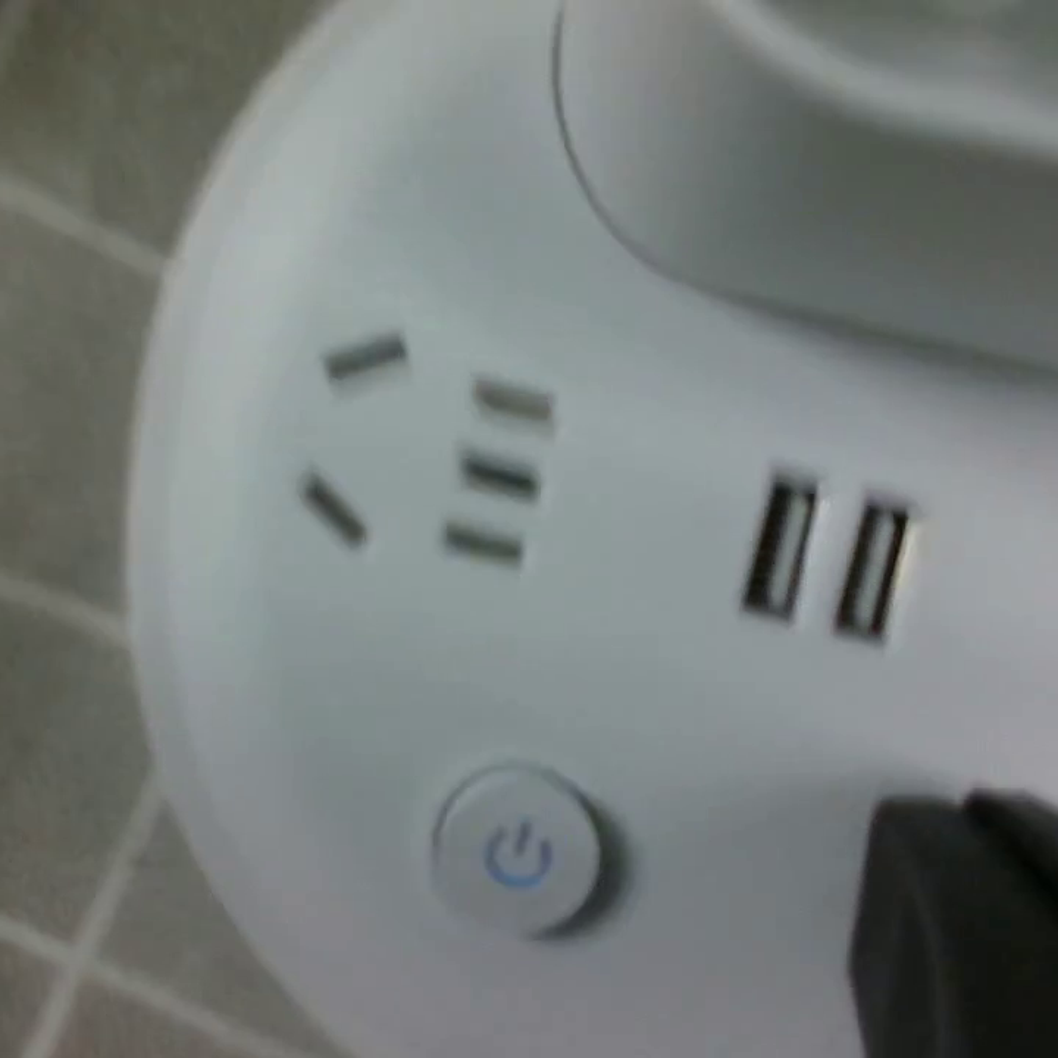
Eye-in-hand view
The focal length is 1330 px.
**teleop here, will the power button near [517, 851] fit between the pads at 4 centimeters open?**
yes

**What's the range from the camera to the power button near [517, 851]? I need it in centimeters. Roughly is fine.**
roughly 13 centimeters

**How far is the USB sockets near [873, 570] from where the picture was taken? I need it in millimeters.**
roughly 127 millimeters

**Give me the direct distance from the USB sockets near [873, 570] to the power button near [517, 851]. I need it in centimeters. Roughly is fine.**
roughly 4 centimeters

